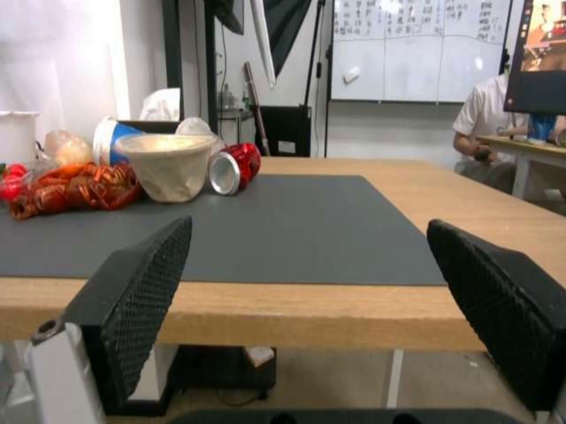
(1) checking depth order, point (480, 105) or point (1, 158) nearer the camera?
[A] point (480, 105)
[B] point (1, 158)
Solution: B
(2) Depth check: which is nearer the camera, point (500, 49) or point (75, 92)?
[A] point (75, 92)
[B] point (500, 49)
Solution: A
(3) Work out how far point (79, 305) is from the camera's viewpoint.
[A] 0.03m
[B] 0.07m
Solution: B
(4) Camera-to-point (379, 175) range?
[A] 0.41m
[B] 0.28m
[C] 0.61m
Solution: C
